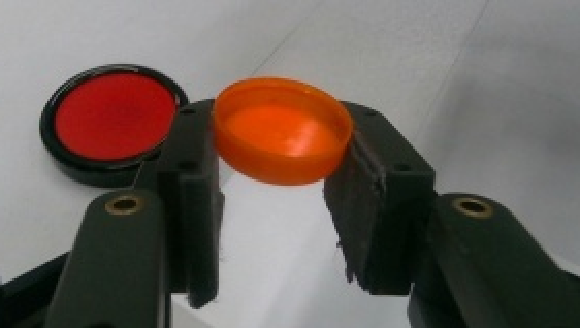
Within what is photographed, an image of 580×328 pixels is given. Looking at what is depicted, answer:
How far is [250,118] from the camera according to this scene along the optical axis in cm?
8.2

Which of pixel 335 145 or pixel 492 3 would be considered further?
pixel 492 3

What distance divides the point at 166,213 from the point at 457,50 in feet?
0.841

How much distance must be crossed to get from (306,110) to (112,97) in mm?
154

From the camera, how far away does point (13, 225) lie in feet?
0.572

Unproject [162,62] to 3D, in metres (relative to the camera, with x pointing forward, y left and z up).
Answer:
(0.247, 0.072, 0.056)

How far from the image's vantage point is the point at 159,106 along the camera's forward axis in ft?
0.687

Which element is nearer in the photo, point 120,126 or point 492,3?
point 120,126

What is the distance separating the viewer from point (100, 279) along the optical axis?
0.053 meters

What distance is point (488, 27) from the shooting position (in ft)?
1.002

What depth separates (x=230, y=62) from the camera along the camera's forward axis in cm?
25.4

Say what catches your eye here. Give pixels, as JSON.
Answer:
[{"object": "orange cap", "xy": [281, 128]}]

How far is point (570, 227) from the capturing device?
21.3cm

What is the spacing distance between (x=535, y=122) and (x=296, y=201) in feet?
0.471

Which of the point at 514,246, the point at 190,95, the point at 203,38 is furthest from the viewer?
the point at 203,38

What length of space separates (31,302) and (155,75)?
173 mm

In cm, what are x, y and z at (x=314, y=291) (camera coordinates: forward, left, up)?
(17.6, -0.9, -5.0)

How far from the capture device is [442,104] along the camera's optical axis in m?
0.254
